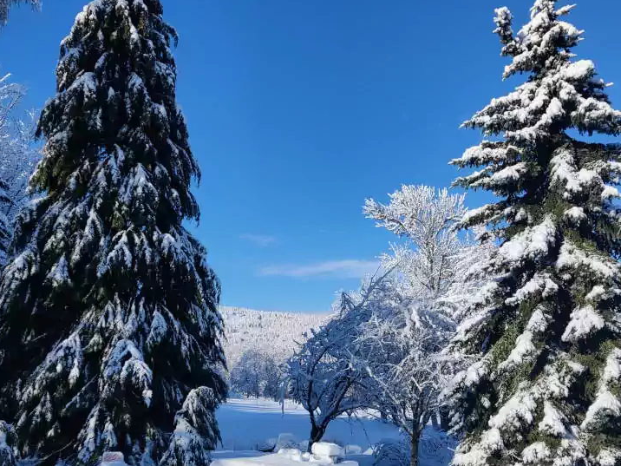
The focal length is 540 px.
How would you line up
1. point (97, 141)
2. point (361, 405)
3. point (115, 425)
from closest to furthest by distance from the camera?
1. point (115, 425)
2. point (97, 141)
3. point (361, 405)

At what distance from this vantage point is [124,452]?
1046 centimetres

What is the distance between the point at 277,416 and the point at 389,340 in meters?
26.6

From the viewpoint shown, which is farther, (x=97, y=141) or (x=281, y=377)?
(x=281, y=377)

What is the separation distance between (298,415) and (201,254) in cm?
3362

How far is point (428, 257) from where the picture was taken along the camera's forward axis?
21.8 meters

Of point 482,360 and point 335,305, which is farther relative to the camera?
point 335,305

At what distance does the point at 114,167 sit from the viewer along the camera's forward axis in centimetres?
1169

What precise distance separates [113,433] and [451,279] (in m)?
12.5

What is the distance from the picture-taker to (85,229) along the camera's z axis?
36.7 feet

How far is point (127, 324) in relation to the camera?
10855mm

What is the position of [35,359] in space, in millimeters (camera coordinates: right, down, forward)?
(-5702, 2653, 11449)

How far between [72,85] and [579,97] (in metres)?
10.9

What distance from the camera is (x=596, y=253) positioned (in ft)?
34.9

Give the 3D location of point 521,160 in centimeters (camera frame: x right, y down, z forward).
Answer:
(496, -170, 1242)

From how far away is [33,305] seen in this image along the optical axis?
11.4 metres

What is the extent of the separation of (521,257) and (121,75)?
32.0 ft

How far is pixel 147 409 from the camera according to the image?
420 inches

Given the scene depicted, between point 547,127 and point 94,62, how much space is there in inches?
411

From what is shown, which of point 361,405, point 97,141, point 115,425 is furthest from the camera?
point 361,405

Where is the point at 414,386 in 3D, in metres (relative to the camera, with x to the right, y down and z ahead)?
(3.13, 4.63, 15.88)

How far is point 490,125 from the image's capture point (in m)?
12.7

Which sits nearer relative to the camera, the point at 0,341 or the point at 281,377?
the point at 0,341
